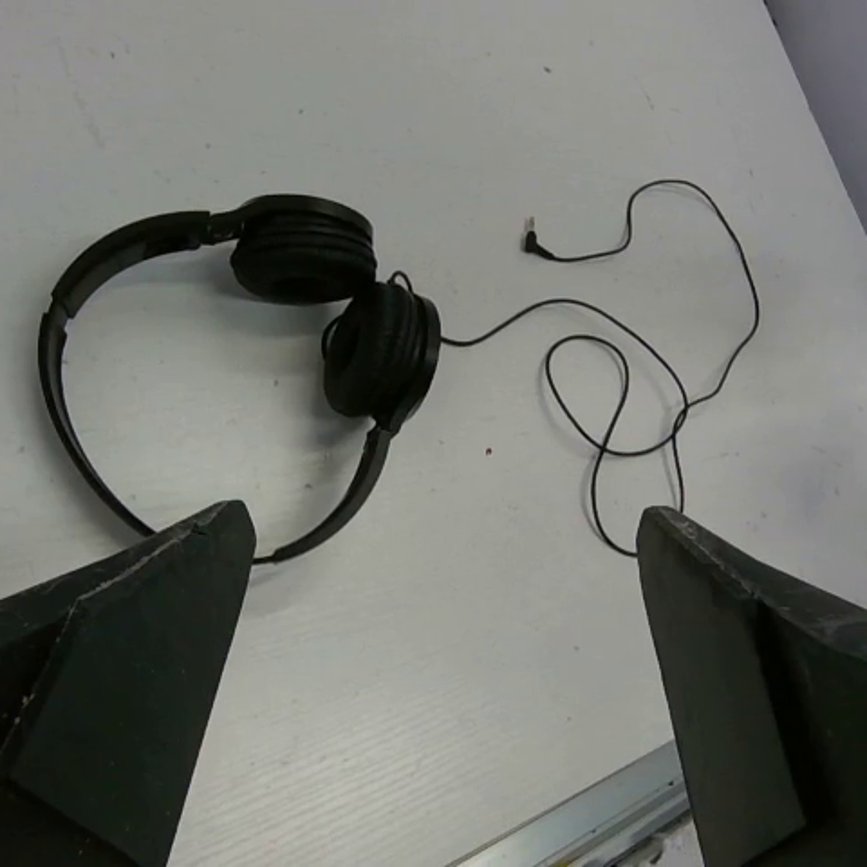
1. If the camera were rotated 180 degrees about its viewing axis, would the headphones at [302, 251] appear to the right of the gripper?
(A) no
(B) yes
B
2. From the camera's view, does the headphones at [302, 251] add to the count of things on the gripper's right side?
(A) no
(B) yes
A
